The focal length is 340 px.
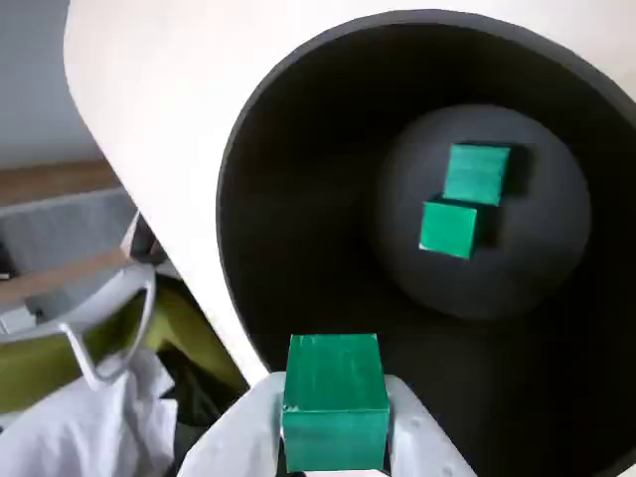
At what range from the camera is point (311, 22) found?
0.185 meters

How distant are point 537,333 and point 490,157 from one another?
76mm

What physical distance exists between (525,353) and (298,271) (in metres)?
0.102

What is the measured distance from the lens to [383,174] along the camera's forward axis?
178 mm

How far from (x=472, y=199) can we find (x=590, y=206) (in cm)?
4.3

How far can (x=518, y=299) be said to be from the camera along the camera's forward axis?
6.28 inches

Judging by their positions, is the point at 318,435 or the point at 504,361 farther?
the point at 504,361

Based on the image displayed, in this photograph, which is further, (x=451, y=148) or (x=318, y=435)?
(x=451, y=148)

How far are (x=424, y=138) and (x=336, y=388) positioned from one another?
0.125 meters

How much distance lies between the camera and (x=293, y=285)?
0.166m

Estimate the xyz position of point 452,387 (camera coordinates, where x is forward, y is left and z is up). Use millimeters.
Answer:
(153, -72, -56)

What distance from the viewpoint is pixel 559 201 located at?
0.456 ft

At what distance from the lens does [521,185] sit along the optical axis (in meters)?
0.145

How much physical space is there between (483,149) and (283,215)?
84mm

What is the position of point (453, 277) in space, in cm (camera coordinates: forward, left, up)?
(17.3, -8.2, -0.8)

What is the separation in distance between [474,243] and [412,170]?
46mm

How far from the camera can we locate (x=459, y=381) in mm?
154

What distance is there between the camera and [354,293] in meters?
0.186

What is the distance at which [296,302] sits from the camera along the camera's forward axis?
16.6 centimetres

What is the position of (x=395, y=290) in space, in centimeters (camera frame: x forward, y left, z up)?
(19.2, -5.8, -1.7)

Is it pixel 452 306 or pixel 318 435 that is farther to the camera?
pixel 452 306
